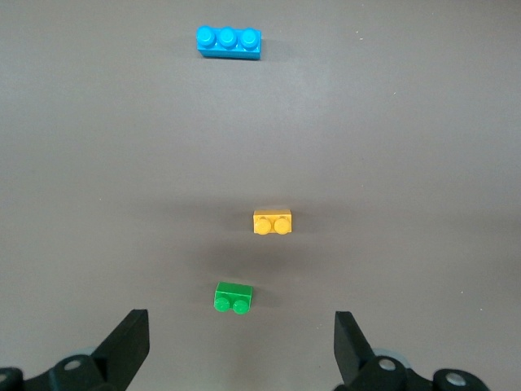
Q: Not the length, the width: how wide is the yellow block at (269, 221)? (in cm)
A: Probably around 3.7 cm.
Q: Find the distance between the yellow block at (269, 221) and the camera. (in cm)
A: 51.4 cm or so.
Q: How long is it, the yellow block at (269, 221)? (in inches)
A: Roughly 2.4 in at its longest.
